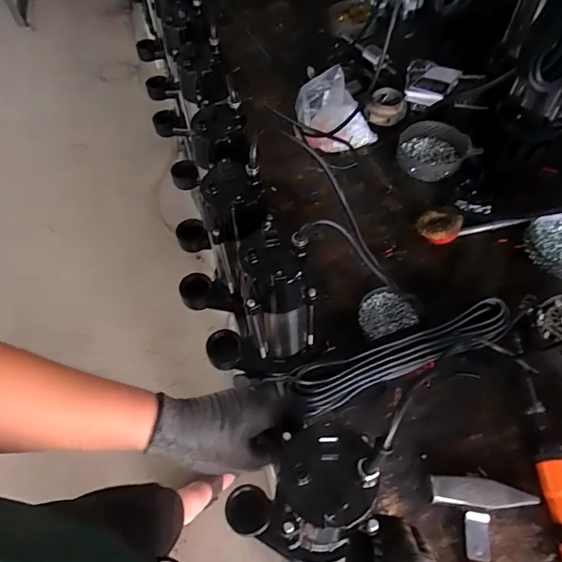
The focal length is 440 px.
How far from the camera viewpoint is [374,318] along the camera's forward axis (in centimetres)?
71.2

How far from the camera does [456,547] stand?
1.777 ft

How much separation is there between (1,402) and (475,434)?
0.580 metres

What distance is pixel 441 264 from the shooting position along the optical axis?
781mm

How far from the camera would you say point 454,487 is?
55.3cm

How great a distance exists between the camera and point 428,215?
0.812 metres

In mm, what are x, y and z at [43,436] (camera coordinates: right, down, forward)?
(-203, 133, 372)

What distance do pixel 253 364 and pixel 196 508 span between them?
30.37 inches

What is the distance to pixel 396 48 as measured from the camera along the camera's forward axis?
1242 mm

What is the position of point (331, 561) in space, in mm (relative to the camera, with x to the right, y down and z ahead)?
(58, 326, 509)

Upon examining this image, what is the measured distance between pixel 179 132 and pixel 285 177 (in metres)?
0.260

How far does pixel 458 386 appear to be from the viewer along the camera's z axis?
26.10 inches

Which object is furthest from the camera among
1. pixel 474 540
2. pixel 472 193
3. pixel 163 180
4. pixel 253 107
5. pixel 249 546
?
pixel 163 180

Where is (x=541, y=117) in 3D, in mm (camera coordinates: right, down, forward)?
(480, -302, 829)

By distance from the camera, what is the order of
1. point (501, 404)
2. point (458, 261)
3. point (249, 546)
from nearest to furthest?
point (501, 404) < point (458, 261) < point (249, 546)

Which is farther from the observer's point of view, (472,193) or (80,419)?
(472,193)

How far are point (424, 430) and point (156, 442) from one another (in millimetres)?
400

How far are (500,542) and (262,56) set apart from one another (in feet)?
3.732

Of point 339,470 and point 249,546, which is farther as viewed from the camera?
point 249,546

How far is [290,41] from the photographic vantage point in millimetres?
1183

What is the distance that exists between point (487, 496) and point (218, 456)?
1.169 ft

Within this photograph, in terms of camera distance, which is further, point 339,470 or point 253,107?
point 253,107

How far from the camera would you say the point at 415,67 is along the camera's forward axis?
41.22 inches
